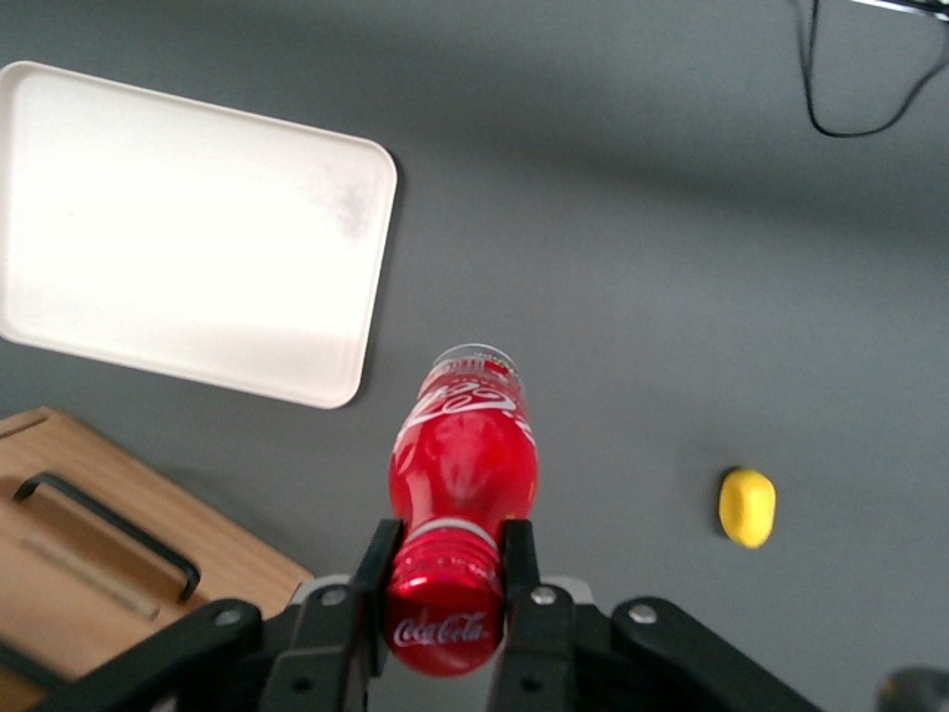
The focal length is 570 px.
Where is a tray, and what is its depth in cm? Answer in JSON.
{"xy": [186, 238], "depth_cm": 55.8}
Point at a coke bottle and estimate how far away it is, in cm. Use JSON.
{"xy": [463, 470], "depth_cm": 16.4}
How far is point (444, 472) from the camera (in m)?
0.164
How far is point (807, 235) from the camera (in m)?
0.561
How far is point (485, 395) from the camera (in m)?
0.198
